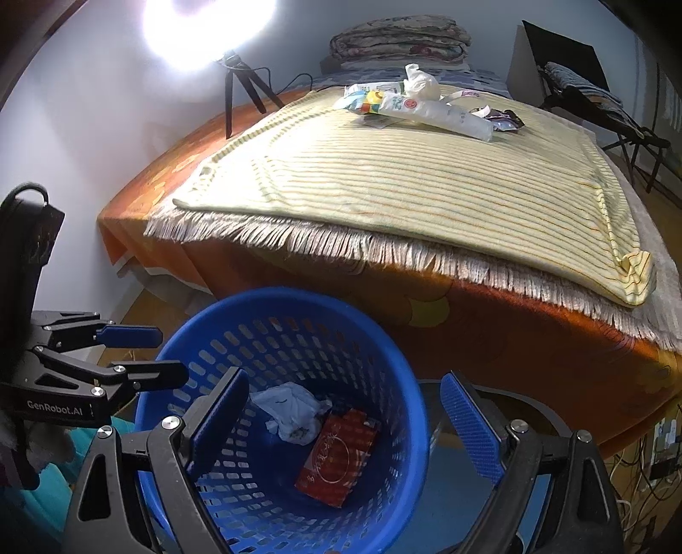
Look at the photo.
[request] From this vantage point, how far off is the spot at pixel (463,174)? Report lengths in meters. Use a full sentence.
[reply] The spot at pixel (463,174) is at a depth of 0.192 m.
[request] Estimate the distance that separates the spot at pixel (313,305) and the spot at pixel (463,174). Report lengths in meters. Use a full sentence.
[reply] Taking depth into account, the spot at pixel (313,305) and the spot at pixel (463,174) are 0.172 m apart.
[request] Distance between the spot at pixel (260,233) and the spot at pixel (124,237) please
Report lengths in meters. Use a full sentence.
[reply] The vector from the spot at pixel (260,233) to the spot at pixel (124,237) has a length of 0.523 m.
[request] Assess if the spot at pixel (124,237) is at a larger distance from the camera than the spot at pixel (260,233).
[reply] Yes
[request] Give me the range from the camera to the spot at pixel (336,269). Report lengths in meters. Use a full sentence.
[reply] In camera coordinates, the spot at pixel (336,269) has a depth of 0.180 m.
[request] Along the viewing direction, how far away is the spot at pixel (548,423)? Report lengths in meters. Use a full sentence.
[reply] The camera sees the spot at pixel (548,423) at a depth of 0.235 m.
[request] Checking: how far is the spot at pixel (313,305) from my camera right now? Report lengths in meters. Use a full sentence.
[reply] The camera depth at the spot at pixel (313,305) is 0.213 m.
